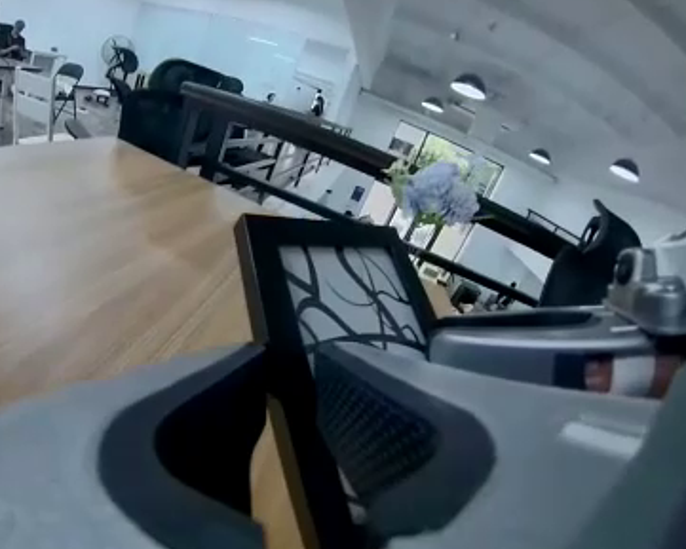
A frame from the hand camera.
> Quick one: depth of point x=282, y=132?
Approximately 76.7 centimeters
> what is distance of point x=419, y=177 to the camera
Approximately 37.0 centimeters
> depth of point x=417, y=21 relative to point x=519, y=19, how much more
Approximately 94.1 centimeters
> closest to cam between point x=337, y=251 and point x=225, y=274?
Point x=337, y=251
